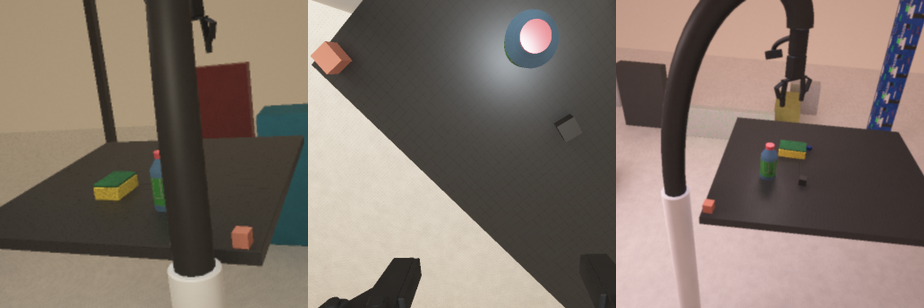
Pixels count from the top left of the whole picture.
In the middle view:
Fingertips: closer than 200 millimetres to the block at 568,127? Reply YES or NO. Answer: NO.
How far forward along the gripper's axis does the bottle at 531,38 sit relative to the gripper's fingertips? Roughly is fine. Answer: 195 millimetres.
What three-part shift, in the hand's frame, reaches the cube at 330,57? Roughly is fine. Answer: Left 220 millimetres, up 102 millimetres, forward 308 millimetres.
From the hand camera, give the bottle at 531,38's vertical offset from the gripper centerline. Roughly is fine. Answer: Up 113 millimetres.
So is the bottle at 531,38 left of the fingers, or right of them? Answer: Right.
